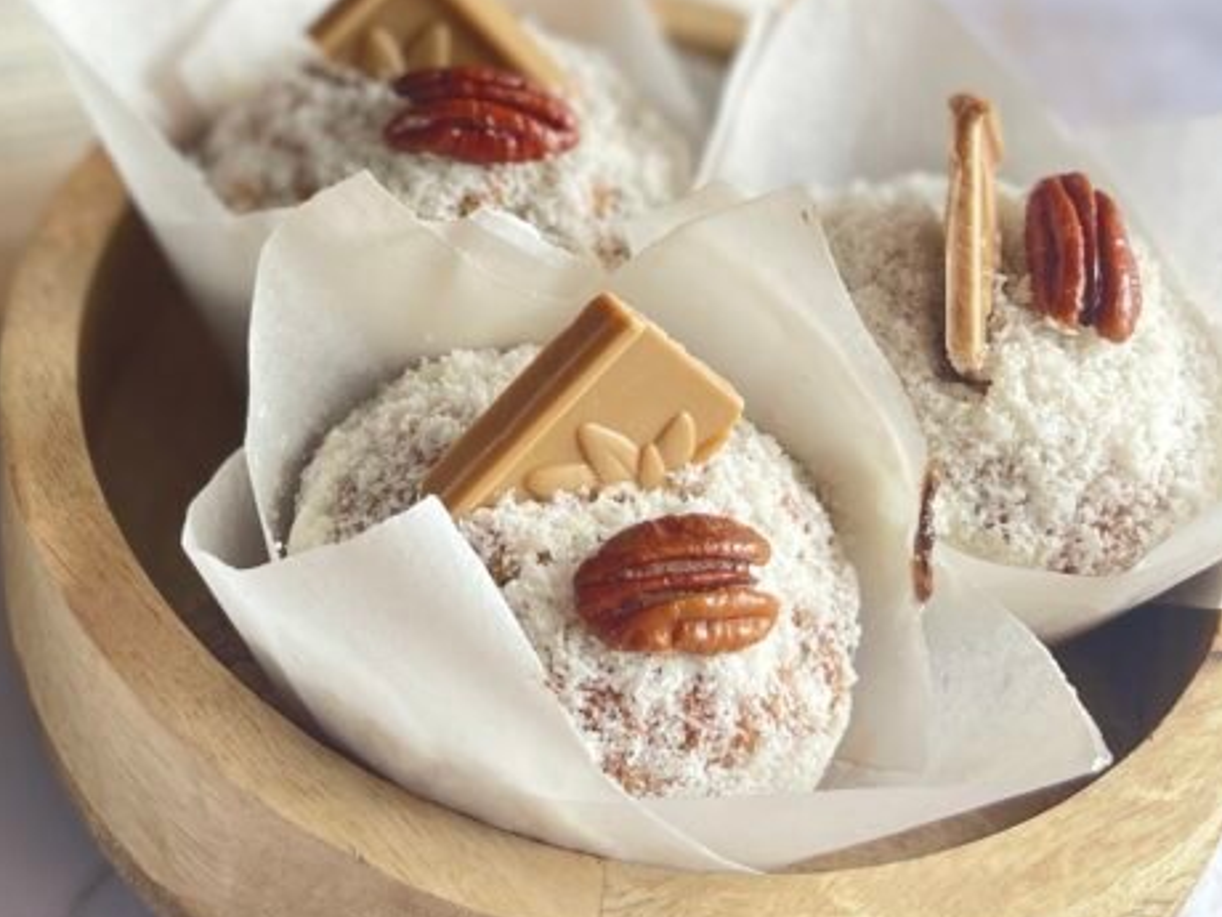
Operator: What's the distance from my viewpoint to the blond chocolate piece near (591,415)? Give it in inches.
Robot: 13.0 inches.
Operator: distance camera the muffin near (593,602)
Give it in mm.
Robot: 322 millimetres.
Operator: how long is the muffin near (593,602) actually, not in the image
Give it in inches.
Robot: 2.9 inches.
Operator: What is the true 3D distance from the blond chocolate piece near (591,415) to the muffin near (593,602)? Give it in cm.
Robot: 2.4 centimetres.
